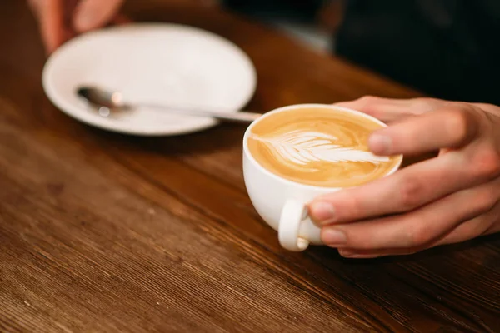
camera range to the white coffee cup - 16.4 inches.
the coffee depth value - 17.9 inches.
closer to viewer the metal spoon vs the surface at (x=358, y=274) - The surface at (x=358, y=274).
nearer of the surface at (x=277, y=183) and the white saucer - The surface at (x=277, y=183).
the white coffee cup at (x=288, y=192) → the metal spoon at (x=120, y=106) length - 9.0 inches.
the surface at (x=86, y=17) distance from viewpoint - 27.2 inches.
